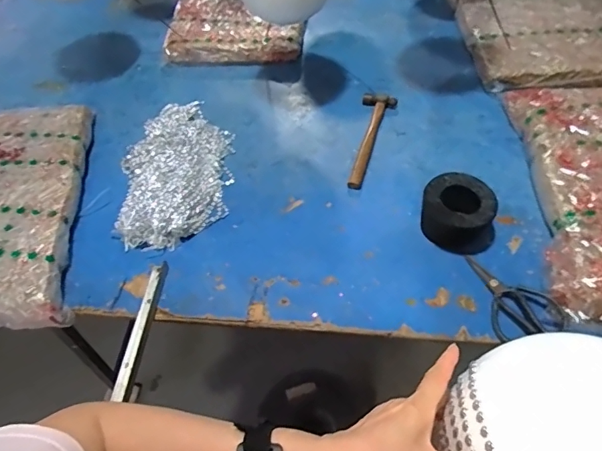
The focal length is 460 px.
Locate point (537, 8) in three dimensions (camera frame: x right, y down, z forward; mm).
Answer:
(610, -562, 1231)

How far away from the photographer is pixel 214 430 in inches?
13.95

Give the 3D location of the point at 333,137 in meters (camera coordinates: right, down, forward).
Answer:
(0.070, -0.194, 1.013)

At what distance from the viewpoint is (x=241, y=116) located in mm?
1071

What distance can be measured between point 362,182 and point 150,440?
67.2 cm

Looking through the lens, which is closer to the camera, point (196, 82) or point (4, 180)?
point (4, 180)

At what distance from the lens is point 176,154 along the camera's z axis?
3.134ft

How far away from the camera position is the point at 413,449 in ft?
1.11

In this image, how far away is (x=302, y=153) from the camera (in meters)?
1.00

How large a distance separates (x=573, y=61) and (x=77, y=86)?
1236 millimetres

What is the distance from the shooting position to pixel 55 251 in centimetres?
77.7

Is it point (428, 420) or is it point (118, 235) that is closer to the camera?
point (428, 420)

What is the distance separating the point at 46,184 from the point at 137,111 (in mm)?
325

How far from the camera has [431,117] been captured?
105.3 centimetres

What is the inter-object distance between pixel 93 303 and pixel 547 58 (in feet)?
3.63

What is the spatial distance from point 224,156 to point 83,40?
73.4 centimetres

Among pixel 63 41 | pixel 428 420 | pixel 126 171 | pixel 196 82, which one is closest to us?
pixel 428 420

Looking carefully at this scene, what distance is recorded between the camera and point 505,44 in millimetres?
1124

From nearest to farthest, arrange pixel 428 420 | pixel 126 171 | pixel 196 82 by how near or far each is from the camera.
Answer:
pixel 428 420
pixel 126 171
pixel 196 82

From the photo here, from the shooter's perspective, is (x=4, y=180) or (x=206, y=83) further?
(x=206, y=83)

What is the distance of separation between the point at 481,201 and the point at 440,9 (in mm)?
806

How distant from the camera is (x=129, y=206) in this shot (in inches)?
35.08

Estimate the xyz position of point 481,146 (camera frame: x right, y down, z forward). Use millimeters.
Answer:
(382, -167, 1000)
